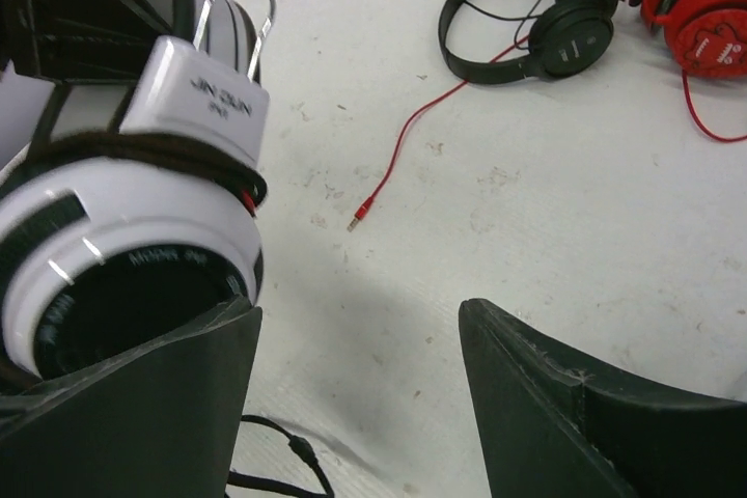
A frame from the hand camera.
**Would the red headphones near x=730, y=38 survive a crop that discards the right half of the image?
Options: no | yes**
no

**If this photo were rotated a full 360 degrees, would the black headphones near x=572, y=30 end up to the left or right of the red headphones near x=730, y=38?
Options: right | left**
left

